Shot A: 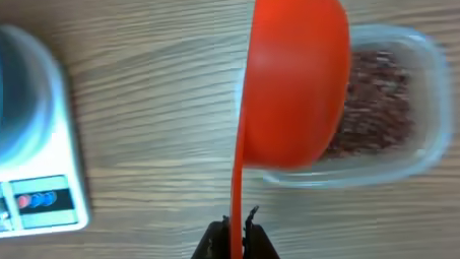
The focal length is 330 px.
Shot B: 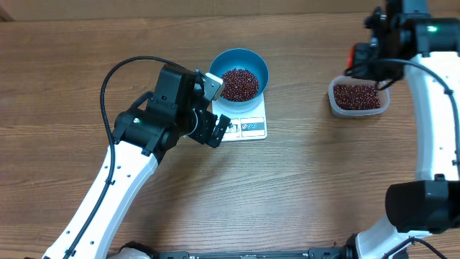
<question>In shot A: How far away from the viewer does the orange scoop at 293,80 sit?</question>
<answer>roughly 9.3 centimeters</answer>
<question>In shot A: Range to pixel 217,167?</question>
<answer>roughly 34.0 centimeters</answer>
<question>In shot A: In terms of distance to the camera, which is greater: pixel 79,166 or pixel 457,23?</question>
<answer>pixel 79,166</answer>
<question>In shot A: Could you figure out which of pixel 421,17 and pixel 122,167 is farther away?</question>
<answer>pixel 122,167</answer>
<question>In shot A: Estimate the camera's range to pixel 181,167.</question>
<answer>roughly 34.5 centimeters</answer>
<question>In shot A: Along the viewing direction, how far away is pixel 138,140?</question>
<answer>roughly 34.8 centimeters</answer>
